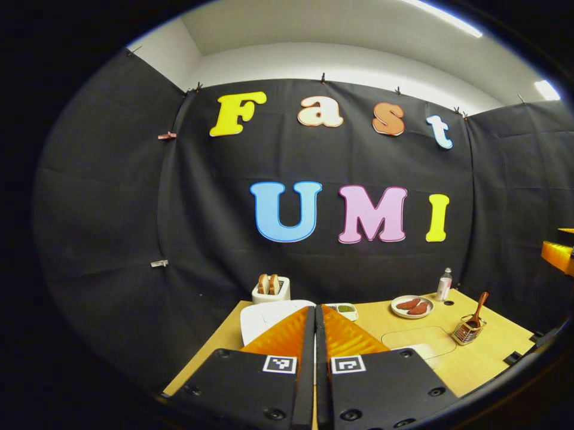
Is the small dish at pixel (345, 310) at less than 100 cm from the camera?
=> yes
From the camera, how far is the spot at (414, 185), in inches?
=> About 31.7 in from the camera.
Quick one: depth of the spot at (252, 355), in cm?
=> Maybe 6.5 cm.
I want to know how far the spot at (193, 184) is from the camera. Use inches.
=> It's roughly 34.8 in from the lens.
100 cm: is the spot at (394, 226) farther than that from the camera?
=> no
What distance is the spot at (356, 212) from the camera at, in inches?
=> 33.6 in, roughly.
